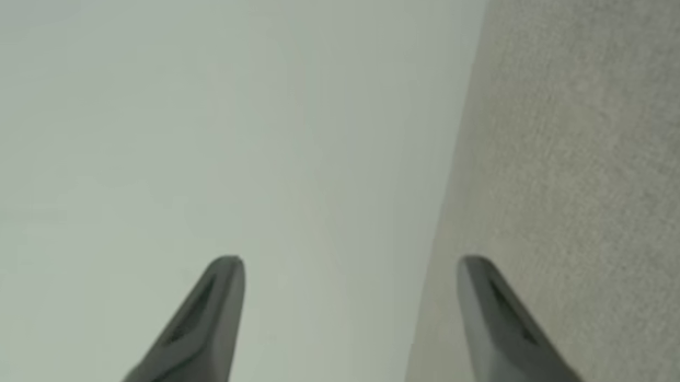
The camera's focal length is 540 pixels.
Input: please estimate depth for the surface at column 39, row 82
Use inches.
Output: 24.7in.
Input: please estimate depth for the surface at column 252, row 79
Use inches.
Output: 24.8in.
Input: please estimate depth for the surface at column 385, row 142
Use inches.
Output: 26.4in.
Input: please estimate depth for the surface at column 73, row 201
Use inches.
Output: 27.4in.
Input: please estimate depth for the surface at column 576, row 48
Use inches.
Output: 9.7in.
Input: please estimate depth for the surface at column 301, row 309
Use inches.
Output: 31.0in.
